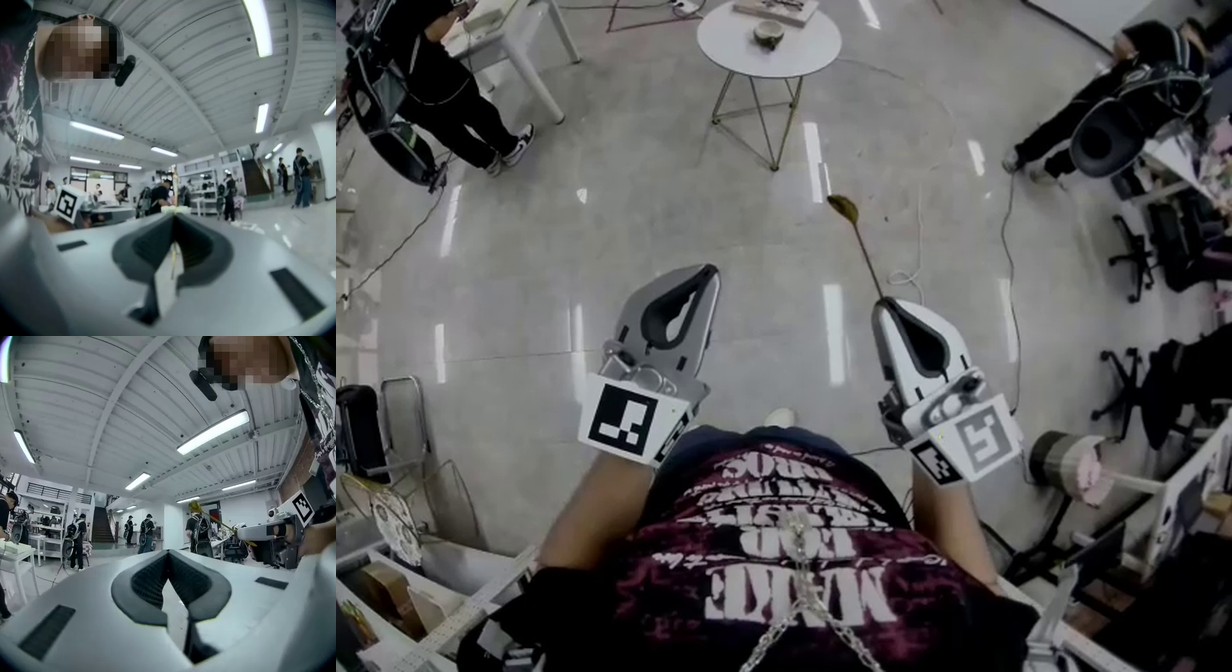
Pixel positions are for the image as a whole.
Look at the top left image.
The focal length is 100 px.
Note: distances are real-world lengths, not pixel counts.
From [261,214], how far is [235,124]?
3.036 m

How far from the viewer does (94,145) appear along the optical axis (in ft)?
10.282

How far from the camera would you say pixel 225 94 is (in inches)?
58.04

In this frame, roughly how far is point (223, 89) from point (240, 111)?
94.0 cm

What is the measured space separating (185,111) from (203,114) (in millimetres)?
422

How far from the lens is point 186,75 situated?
1.188m

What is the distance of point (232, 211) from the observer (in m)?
2.445

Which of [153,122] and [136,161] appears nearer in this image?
[153,122]

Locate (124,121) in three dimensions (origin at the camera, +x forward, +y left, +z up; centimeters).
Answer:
(222.1, 108.1, 113.8)

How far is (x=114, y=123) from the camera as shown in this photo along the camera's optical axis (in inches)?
86.95

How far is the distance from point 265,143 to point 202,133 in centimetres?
367.5

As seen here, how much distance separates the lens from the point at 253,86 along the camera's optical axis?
1.122 metres

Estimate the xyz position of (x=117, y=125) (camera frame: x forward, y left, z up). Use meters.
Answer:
(2.310, 1.318, 1.088)

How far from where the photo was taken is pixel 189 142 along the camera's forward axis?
3415mm

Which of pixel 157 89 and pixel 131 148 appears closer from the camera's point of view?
pixel 157 89

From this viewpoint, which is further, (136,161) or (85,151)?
(136,161)

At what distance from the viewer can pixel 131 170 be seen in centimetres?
549.3
